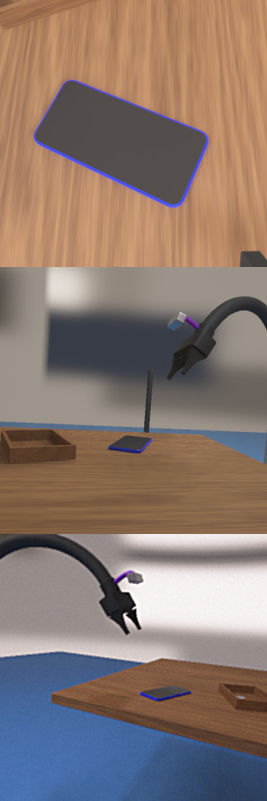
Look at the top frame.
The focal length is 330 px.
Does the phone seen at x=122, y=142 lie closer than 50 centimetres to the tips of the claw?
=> yep
